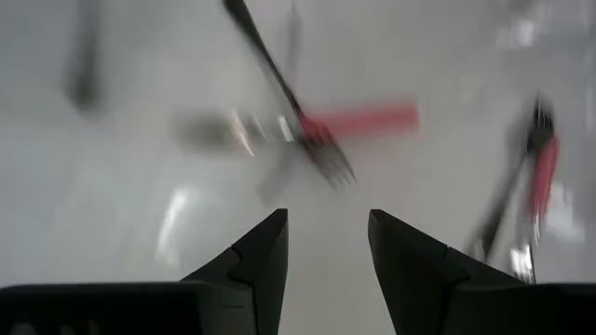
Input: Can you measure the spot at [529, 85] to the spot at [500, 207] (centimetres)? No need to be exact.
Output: roughly 18 cm
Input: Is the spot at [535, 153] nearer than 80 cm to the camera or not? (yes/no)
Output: yes
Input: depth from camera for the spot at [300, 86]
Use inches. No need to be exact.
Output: Roughly 11 in.
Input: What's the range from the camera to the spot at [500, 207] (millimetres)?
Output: Somewhere near 335 mm.
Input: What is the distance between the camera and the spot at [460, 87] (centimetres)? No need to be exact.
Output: About 35 cm from the camera.
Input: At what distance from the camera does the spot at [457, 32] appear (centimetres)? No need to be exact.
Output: Around 36 cm.
